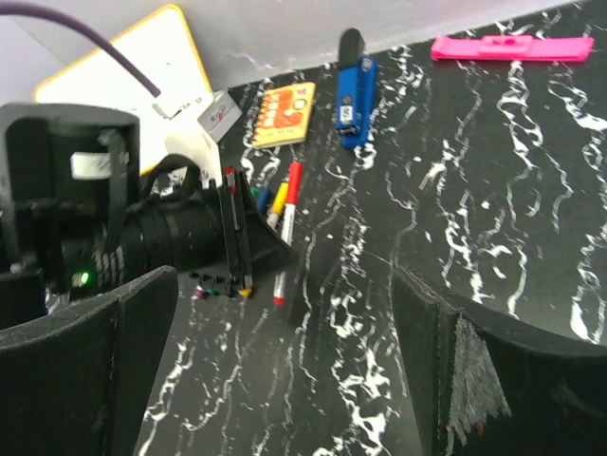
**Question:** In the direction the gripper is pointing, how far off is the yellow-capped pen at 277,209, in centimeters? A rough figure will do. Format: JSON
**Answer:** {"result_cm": 22}

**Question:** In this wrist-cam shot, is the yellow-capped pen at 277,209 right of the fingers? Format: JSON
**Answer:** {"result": false}

